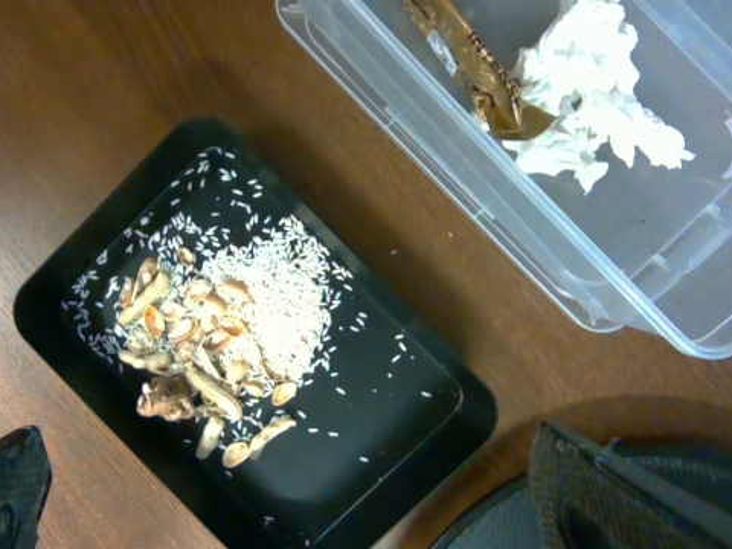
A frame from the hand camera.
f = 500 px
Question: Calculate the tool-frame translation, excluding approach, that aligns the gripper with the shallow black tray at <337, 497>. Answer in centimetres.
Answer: It's 3.1 centimetres right and 21.6 centimetres down in the gripper's frame.

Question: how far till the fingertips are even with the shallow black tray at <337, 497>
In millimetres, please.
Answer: Close to 170 millimetres.

